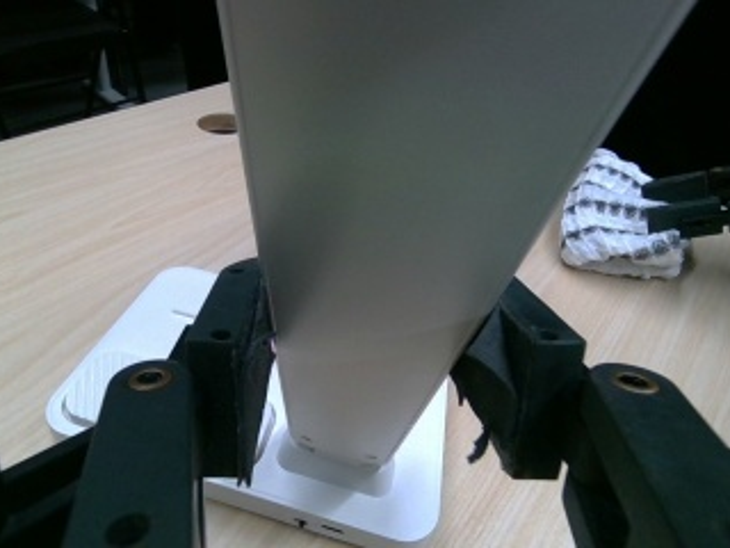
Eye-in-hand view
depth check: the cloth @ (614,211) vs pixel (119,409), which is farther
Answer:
cloth @ (614,211)
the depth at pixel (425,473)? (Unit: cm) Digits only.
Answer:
20.8
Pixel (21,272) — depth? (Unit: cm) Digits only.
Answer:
28.0
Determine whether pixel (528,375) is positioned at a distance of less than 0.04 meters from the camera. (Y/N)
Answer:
N
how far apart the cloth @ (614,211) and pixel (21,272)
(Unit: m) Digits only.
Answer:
0.404
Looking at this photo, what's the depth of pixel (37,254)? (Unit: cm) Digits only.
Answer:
29.4
